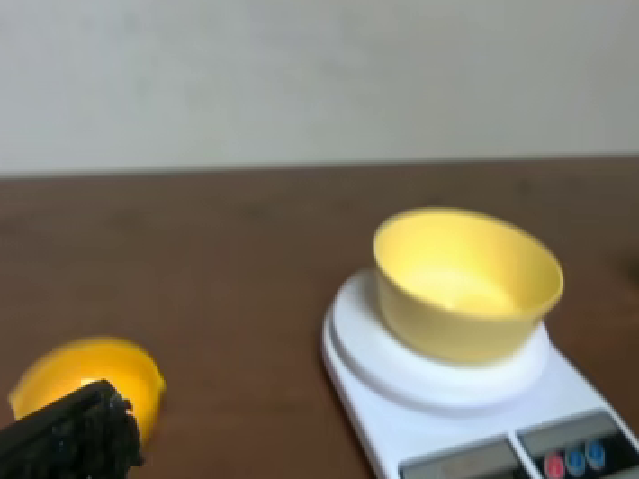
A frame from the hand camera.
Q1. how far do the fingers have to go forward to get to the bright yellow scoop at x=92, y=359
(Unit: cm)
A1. 17.1

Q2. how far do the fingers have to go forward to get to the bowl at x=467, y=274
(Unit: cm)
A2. 27.8

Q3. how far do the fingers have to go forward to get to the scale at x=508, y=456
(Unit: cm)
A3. 15.1

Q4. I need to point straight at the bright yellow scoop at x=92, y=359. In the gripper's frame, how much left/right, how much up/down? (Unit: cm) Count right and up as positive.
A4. (-16.3, -13.1)

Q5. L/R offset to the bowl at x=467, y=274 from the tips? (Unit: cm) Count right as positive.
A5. +4.5

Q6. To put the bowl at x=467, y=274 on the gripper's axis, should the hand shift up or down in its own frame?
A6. down

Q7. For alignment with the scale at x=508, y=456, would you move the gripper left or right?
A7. right

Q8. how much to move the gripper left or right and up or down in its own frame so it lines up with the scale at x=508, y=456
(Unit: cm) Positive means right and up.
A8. (+5.7, -17.9)

